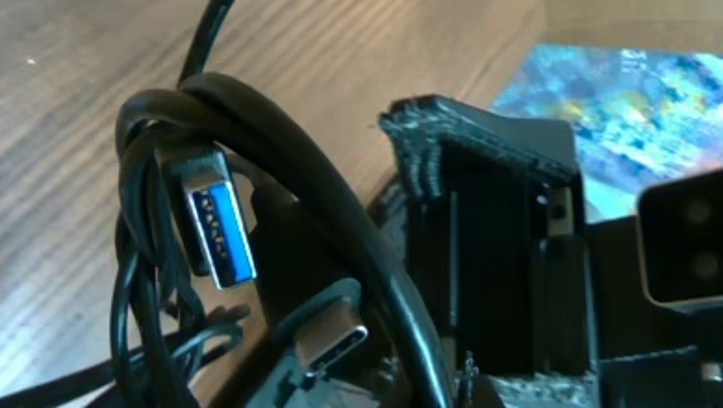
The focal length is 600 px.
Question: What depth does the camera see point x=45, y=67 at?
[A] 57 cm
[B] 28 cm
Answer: [B] 28 cm

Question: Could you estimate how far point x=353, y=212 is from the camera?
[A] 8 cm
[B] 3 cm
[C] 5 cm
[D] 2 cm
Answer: [A] 8 cm

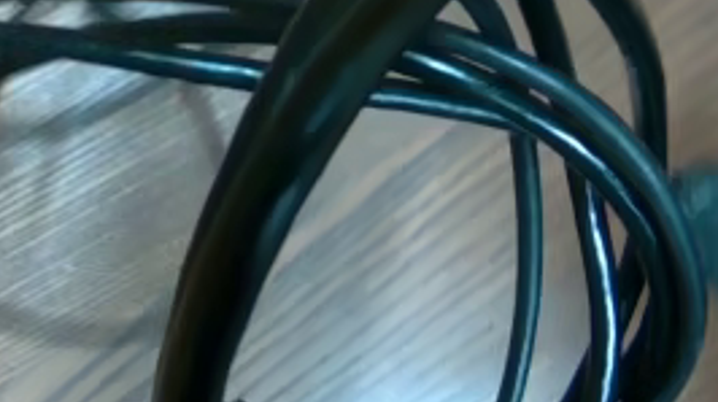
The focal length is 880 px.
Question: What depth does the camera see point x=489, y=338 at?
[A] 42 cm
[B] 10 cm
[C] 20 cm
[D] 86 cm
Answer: [A] 42 cm

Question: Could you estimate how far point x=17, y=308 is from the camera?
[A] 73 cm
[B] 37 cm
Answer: [B] 37 cm

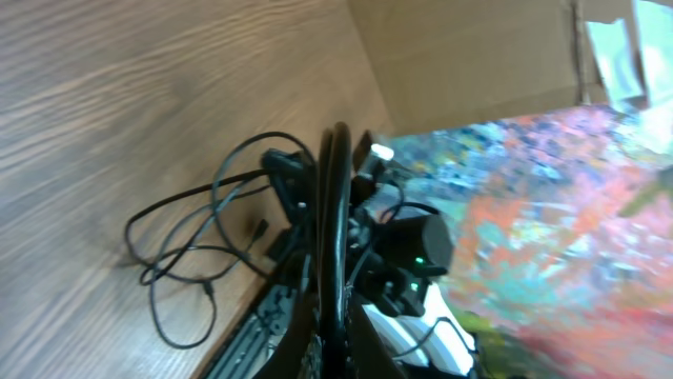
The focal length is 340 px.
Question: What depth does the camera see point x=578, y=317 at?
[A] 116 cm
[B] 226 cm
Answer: [A] 116 cm

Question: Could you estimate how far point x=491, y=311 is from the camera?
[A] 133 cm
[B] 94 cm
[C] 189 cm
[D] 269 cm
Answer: [A] 133 cm

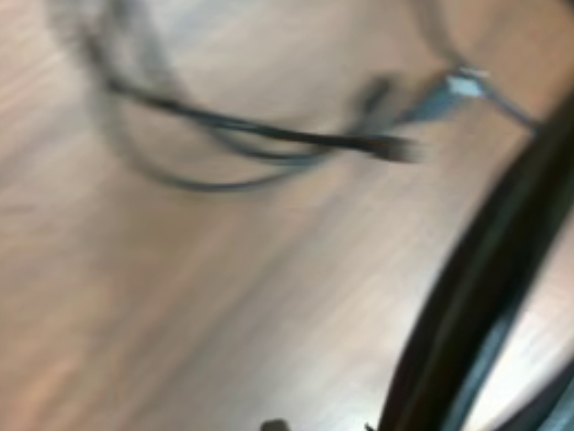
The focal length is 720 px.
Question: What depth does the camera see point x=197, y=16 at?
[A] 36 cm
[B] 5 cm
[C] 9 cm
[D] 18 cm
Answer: [A] 36 cm

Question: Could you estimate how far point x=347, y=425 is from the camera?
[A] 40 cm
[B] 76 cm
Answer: [A] 40 cm

